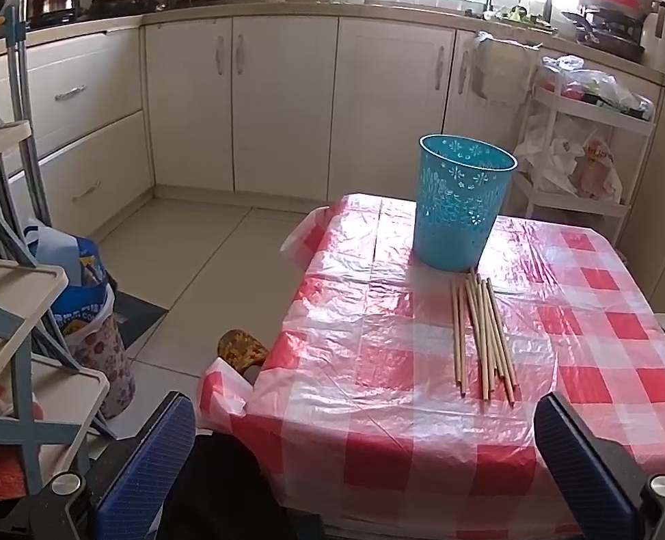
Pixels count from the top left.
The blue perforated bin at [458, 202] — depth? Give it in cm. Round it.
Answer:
The blue perforated bin at [458, 202] is at a depth of 50 cm.
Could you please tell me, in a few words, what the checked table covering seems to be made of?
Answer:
Shiny plastic
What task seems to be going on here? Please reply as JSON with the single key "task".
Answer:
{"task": "picking up the thin sticks from the table, possibly to put them in the blue bin"}
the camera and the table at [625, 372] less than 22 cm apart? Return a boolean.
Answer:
False
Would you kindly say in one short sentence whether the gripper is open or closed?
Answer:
The gripper is open.
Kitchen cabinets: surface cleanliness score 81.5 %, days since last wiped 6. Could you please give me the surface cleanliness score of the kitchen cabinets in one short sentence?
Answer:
The surface cleanliness score of the kitchen cabinets is 81.5 %.
